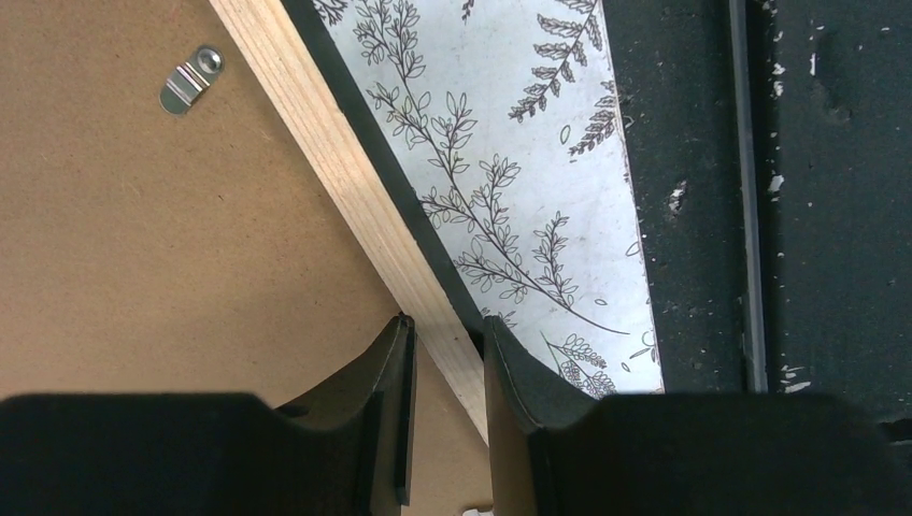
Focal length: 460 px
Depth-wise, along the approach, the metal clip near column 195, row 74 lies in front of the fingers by 4 centimetres.
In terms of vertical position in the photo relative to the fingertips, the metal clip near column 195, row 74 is further up.
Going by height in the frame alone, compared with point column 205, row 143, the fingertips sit lower.
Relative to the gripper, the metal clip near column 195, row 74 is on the left.
